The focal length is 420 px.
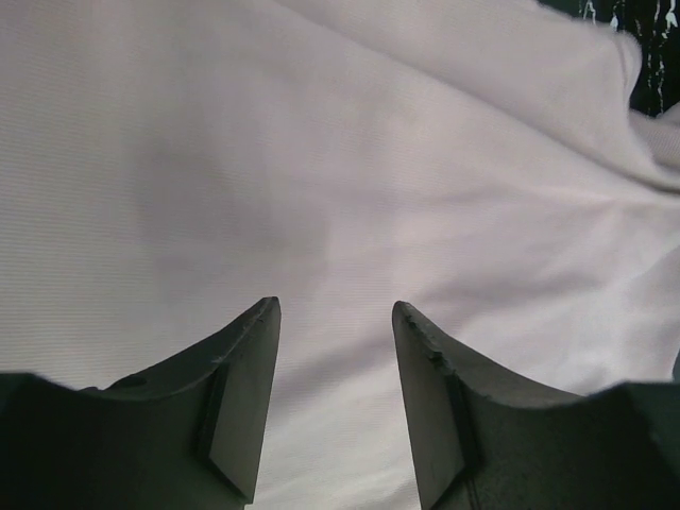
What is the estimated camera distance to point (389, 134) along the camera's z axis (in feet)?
0.63

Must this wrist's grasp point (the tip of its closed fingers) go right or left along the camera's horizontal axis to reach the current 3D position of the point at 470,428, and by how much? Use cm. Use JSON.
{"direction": "right", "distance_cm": 2.1}

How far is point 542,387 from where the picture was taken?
0.245ft

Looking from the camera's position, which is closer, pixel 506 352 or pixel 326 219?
pixel 326 219

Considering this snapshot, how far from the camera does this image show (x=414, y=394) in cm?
10.7

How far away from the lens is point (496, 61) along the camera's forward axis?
20.9 centimetres

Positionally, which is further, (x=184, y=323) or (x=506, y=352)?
(x=506, y=352)

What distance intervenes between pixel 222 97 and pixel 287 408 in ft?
0.47

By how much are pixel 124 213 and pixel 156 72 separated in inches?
2.02

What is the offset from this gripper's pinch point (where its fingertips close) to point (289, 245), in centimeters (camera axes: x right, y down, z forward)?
(-2.1, -2.5, 3.3)

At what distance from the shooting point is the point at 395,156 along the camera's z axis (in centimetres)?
19.6

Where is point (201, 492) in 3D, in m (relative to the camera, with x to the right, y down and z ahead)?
(-0.025, 0.042, 0.073)

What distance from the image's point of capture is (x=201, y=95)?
153mm

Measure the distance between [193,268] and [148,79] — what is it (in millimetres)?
71

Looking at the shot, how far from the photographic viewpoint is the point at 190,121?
153 mm

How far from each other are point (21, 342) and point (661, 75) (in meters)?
0.38

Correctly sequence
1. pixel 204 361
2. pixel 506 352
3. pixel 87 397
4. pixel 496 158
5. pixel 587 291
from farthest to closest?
pixel 587 291, pixel 506 352, pixel 496 158, pixel 204 361, pixel 87 397

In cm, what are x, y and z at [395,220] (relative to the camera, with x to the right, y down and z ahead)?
(2.7, -1.9, 20.3)

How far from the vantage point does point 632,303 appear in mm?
315

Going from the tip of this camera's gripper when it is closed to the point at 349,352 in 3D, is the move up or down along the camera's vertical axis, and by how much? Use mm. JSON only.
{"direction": "down", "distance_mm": 28}

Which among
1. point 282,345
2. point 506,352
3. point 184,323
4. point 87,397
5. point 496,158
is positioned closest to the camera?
point 87,397

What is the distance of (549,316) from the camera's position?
0.891 ft

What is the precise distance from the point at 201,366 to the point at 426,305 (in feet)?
0.52

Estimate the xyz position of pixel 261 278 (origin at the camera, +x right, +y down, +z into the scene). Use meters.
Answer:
(-0.035, 0.009, 0.180)

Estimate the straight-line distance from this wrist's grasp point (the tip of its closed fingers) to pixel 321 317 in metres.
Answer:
0.05

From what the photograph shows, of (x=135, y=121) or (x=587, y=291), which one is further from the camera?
(x=587, y=291)

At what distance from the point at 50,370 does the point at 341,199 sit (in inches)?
5.21
